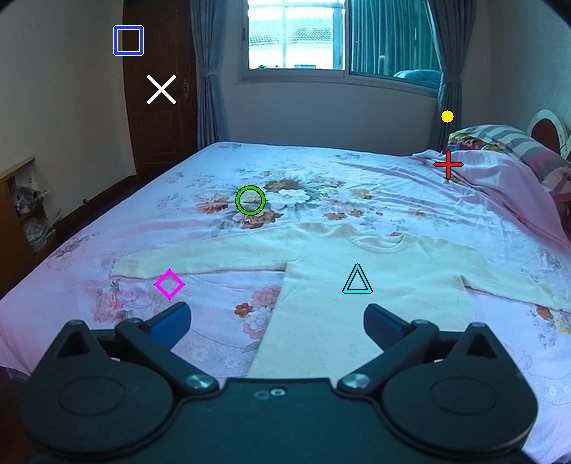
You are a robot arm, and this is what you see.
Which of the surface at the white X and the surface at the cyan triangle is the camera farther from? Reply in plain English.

Of the pair the surface at the white X and the surface at the cyan triangle, the one farther out is the surface at the white X.

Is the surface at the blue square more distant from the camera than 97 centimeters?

yes

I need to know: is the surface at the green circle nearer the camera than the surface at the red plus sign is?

yes

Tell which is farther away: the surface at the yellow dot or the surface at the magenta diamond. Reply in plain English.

Comparing how far the surface at the yellow dot and the surface at the magenta diamond are from the camera, the farther is the surface at the yellow dot.

